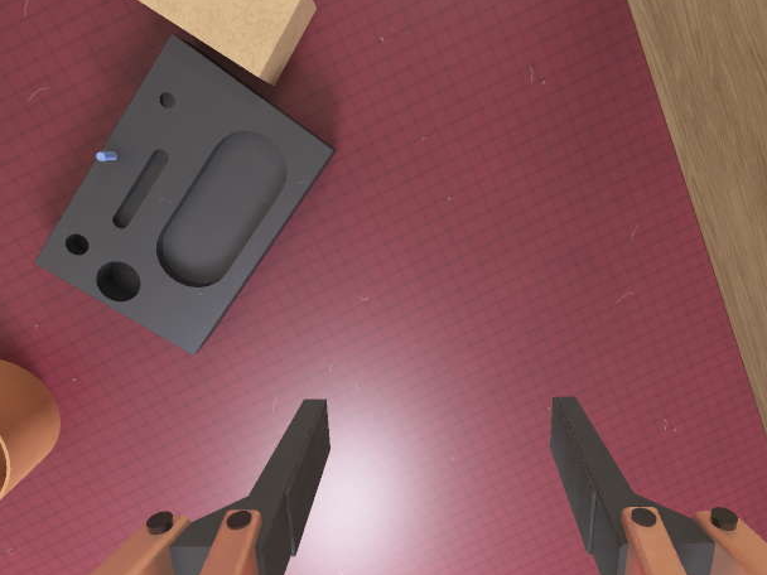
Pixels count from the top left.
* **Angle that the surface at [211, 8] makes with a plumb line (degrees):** 90 deg
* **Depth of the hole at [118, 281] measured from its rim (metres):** 0.023 m
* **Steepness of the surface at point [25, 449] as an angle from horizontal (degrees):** 89 deg
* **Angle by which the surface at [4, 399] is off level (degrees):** 89 deg
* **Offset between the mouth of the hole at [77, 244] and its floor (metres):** 0.017 m
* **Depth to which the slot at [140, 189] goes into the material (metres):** 0.008 m
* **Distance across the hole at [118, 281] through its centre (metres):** 0.029 m
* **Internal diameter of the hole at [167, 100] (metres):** 0.010 m
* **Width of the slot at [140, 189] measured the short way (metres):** 0.011 m
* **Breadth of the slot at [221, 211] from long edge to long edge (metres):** 0.051 m
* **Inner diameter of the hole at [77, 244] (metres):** 0.015 m
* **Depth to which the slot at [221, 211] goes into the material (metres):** 0.011 m
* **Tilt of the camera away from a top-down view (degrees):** 15 deg
